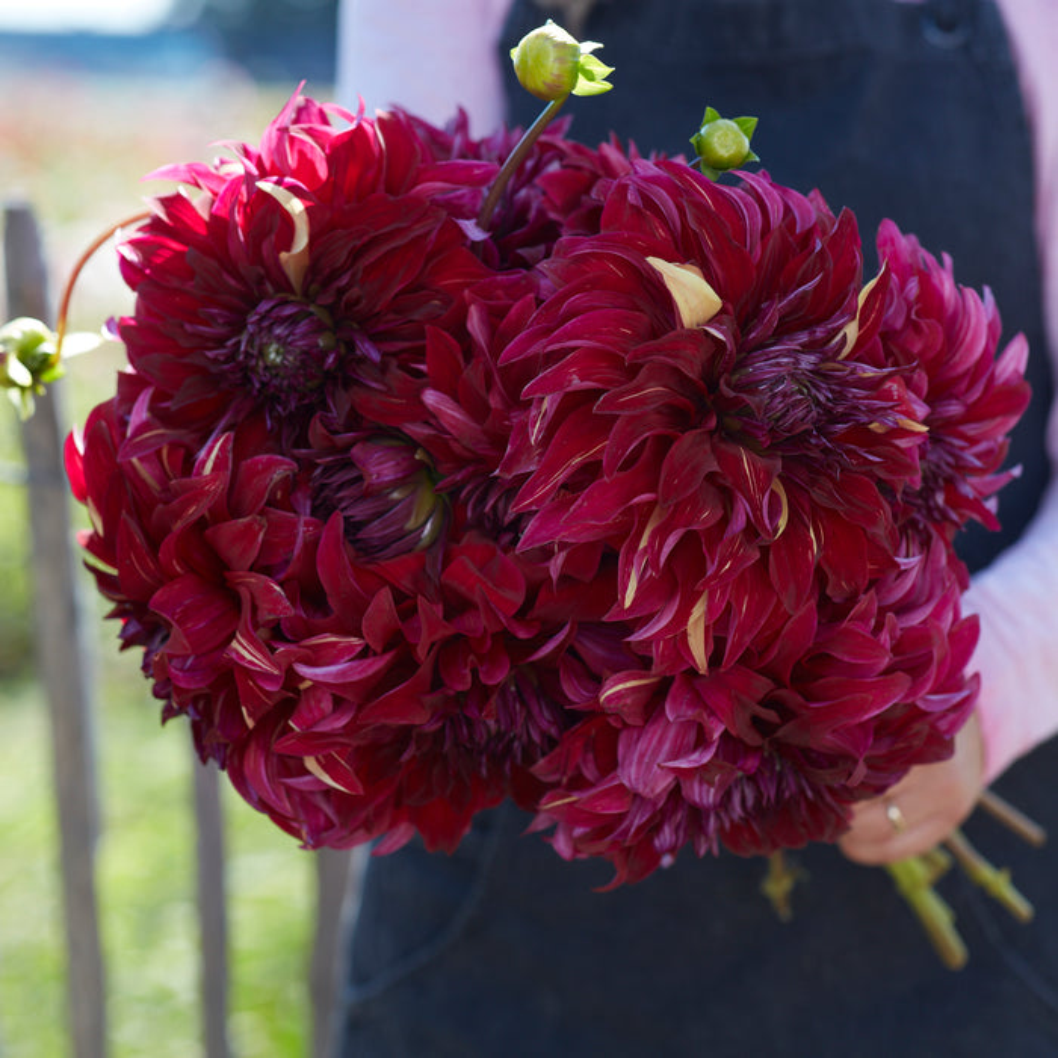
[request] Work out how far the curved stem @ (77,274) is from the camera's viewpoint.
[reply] 0.689 m
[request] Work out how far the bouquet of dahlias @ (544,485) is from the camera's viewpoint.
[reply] 0.580 m
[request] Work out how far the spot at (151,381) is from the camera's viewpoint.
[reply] 0.657 m
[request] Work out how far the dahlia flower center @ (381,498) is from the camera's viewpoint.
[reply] 0.632 m
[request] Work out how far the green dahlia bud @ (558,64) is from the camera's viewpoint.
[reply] 0.583 m
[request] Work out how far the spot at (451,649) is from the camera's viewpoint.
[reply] 0.630 m
